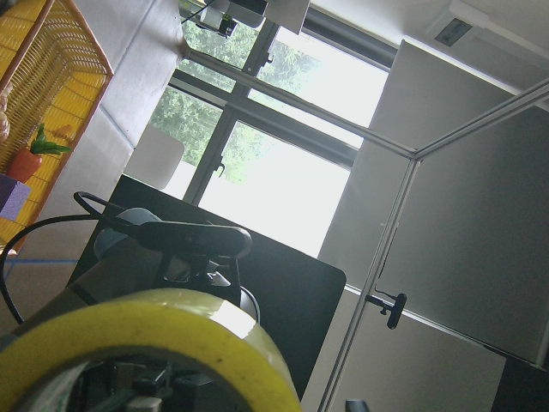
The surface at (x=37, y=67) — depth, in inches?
25.8
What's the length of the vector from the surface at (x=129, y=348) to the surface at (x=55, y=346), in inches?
1.1
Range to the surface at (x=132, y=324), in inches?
6.4
